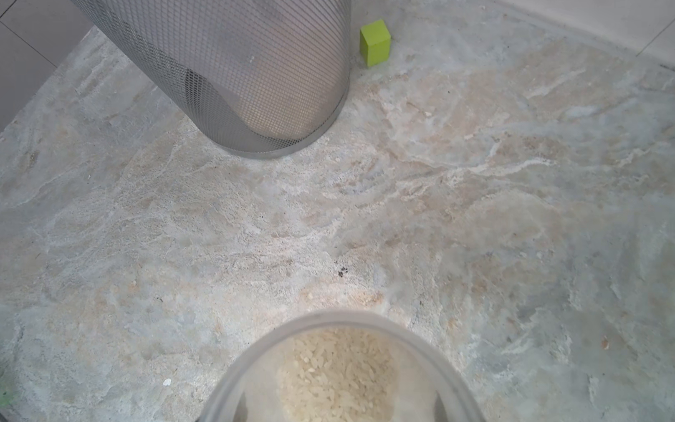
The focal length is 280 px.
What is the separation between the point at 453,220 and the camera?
1.042 ft

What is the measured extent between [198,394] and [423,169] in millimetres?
341

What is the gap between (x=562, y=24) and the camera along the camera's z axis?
0.384 m

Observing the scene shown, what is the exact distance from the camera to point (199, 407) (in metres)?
0.279

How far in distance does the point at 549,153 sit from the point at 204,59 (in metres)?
0.366

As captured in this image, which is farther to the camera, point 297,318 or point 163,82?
point 297,318

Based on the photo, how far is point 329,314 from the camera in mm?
297

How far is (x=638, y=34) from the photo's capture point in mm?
352

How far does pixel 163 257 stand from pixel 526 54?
510 millimetres

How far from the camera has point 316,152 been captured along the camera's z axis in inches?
14.09

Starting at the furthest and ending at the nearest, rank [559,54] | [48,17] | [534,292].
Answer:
[48,17] → [559,54] → [534,292]

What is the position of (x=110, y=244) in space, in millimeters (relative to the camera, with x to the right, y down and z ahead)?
(-283, 40, 345)

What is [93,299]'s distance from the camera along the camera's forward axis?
1.068 ft

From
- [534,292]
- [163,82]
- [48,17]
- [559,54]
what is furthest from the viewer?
[48,17]

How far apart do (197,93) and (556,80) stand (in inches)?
16.24

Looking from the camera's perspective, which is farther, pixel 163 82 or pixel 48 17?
pixel 48 17

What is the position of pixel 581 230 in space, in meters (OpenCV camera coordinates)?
(0.261, 0.021, 0.303)

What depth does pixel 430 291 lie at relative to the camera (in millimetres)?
296

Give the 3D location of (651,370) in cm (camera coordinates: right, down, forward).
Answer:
(29.6, 14.0, 25.7)

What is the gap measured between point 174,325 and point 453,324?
1.004ft

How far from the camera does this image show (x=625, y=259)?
290 millimetres

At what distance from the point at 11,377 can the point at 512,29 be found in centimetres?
73.1

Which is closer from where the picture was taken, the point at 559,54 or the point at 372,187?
the point at 372,187
